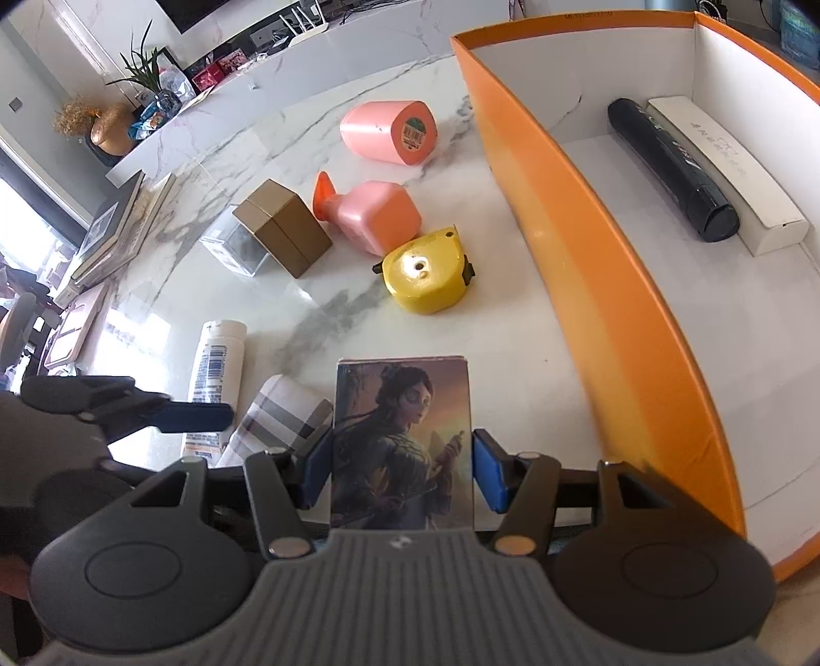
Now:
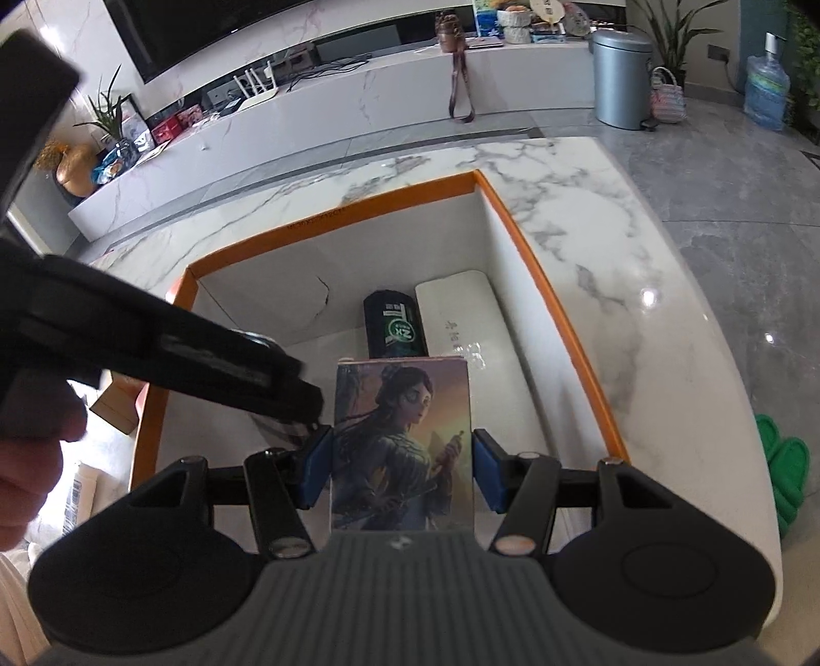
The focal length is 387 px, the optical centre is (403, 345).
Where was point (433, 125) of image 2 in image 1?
hidden
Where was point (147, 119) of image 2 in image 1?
[186, 69]
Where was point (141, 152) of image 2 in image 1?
[183, 102]
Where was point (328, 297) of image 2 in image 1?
[581, 96]
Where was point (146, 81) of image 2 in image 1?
[183, 31]
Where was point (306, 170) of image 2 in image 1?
hidden
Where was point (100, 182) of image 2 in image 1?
[140, 137]
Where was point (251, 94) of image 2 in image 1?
[300, 31]
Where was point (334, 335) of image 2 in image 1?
[574, 142]
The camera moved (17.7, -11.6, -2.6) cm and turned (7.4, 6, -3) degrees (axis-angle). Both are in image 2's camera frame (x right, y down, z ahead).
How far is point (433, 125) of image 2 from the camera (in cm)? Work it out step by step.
Same point in image 1: hidden, so can't triangulate
Depth by eye ≈ 145.7 cm
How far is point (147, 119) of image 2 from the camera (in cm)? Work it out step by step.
Same point in image 1: (186, 69)
Lens distortion: too large to triangulate
Depth by eye ≈ 159.4 cm
